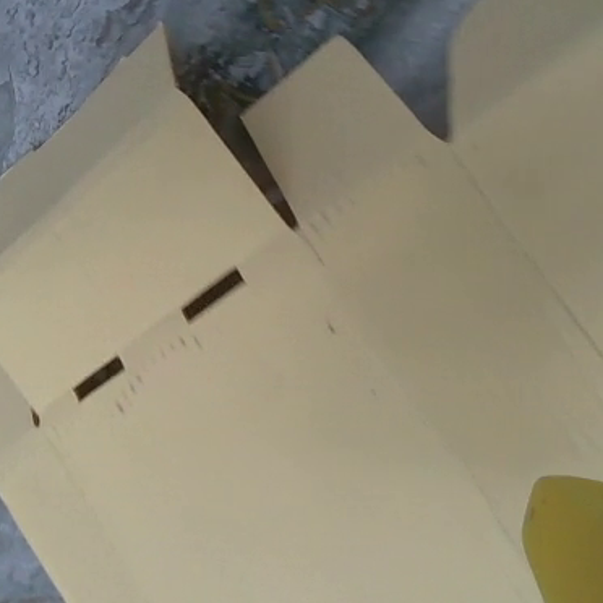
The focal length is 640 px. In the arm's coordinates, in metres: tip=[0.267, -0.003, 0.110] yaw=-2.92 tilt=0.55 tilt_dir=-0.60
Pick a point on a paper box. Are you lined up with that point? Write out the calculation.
Paper box: pixel (337, 419)
Spot straight below the gripper: (324, 401)
Error right in the picture ≈ 0.003 m
Error up in the picture ≈ -0.005 m
Picture right, in the arm's axes = (cos(yaw), sin(yaw)) = (cos(-2.92), sin(-2.92)) = (-0.976, -0.220)
Picture up, in the arm's axes = (-sin(yaw), cos(yaw)) = (0.220, -0.976)
Move = error right × picture right + error up × picture up = 0.003 × (-0.976, -0.220) + (-0.005) × (0.220, -0.976) = (-0.004, 0.004) m
New position = tip + move = (0.267, -0.003) + (-0.004, 0.004) = (0.263, 0.001) m
Length of the move = √((-0.004)² + 0.004²) = 0.006 m
Lined up (within 0.02 m)? 0.006 < 0.02, so yes
